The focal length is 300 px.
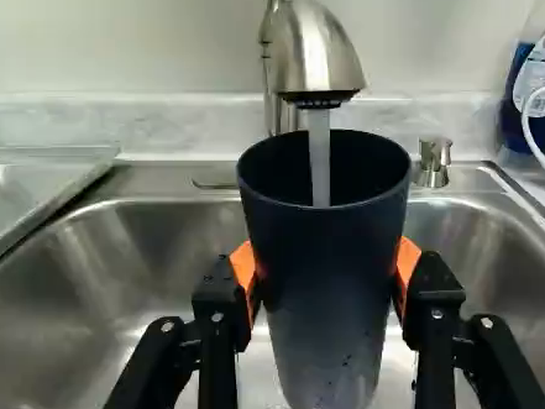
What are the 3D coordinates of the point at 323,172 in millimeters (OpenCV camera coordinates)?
(26, -16, 147)

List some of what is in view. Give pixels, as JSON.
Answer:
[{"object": "dark cup", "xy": [330, 325]}]

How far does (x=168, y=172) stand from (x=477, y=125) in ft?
1.538

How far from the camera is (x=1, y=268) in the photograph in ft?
1.071

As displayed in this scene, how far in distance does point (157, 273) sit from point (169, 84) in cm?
27.9

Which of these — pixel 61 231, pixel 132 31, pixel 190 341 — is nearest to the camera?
pixel 190 341

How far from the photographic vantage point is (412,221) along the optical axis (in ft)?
1.153

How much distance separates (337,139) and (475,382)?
124mm

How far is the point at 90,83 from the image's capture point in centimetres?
49.2

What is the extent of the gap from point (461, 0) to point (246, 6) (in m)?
0.289

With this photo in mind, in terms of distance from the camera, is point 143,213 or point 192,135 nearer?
point 143,213

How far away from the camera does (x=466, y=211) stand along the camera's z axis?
0.326 metres

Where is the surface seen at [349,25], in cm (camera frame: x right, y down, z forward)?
(10.5, -24.8, 38.5)

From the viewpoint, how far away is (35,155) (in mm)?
513

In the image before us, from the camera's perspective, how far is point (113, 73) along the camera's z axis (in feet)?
1.570

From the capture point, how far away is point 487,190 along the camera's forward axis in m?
0.336

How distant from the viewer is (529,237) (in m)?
0.265

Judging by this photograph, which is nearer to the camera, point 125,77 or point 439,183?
point 439,183
